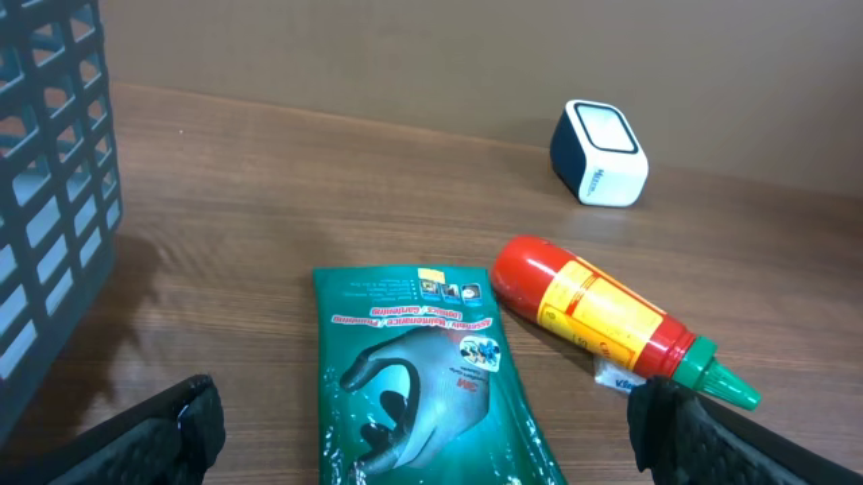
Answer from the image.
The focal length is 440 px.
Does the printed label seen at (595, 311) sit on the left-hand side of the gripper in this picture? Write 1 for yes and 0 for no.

0

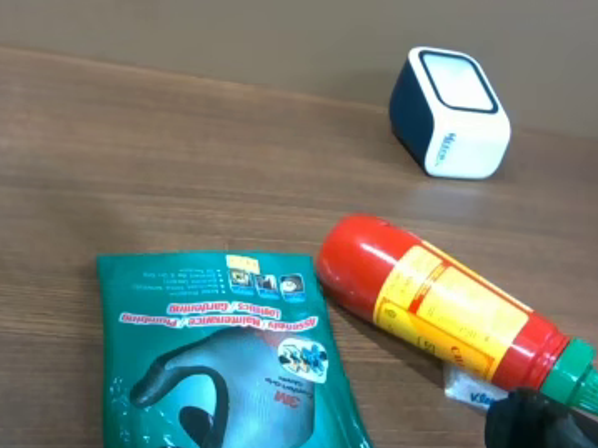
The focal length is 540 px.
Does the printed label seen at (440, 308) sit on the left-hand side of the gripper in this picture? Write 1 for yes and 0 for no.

0

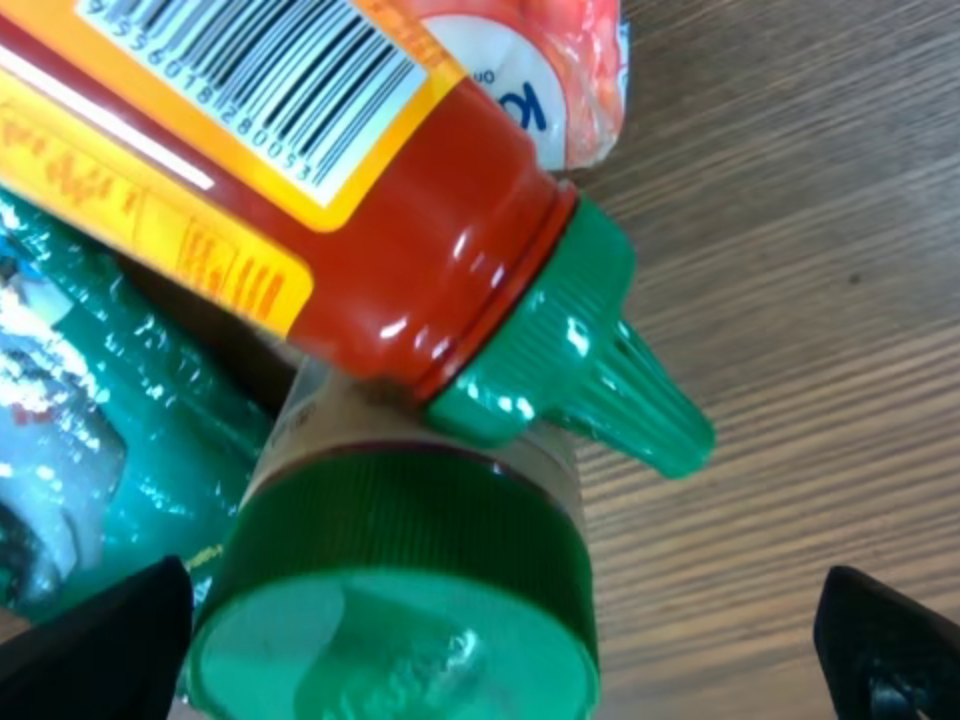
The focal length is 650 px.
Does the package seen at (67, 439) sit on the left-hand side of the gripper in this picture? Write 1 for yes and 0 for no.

1

